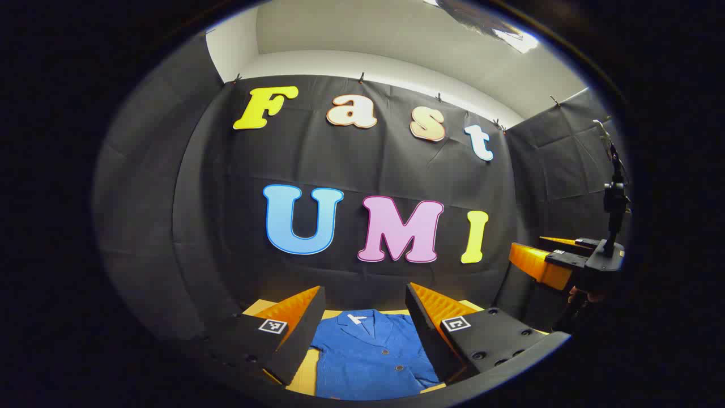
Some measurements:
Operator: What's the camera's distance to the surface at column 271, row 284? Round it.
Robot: about 64 cm
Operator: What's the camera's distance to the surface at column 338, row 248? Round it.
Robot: about 67 cm
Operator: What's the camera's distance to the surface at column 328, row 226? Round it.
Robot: about 66 cm
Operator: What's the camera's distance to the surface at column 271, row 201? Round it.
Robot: about 64 cm
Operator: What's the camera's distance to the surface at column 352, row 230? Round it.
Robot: about 68 cm
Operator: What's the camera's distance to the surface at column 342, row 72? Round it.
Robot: about 72 cm
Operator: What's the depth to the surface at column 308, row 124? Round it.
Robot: about 66 cm
